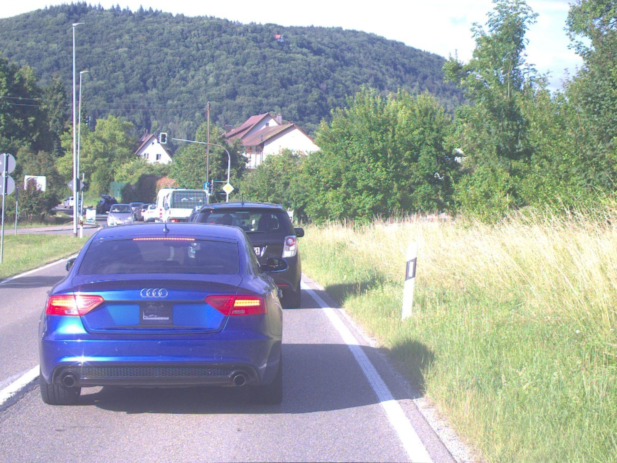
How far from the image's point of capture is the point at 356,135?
192ft

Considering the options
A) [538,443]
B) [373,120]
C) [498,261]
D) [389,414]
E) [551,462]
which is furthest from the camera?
[373,120]

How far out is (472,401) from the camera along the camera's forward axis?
937cm

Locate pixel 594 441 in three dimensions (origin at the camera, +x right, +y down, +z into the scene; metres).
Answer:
(1.65, 1.20, 7.61)

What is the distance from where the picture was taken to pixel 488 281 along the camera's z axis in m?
18.9

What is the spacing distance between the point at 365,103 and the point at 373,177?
3.84 m

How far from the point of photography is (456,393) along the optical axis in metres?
10.0

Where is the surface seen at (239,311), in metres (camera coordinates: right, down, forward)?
(-0.48, 0.55, 9.14)

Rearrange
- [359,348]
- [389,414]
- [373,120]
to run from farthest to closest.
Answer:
1. [373,120]
2. [359,348]
3. [389,414]

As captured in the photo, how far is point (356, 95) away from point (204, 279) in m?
49.5

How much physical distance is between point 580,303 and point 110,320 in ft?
22.1

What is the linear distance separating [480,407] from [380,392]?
1957mm

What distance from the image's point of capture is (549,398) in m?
8.98

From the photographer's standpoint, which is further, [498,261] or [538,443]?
[498,261]

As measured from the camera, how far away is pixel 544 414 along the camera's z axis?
8.76 metres

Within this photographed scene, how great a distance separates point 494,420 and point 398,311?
8.62 meters

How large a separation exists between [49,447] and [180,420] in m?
1.29

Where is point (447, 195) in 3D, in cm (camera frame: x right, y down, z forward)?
(735, -187, 6985)

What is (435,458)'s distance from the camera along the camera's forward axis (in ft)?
26.9

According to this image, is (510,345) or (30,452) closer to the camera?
(30,452)

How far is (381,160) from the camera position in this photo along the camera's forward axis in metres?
57.2

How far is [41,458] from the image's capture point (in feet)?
26.4

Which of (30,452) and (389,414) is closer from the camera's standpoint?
(30,452)
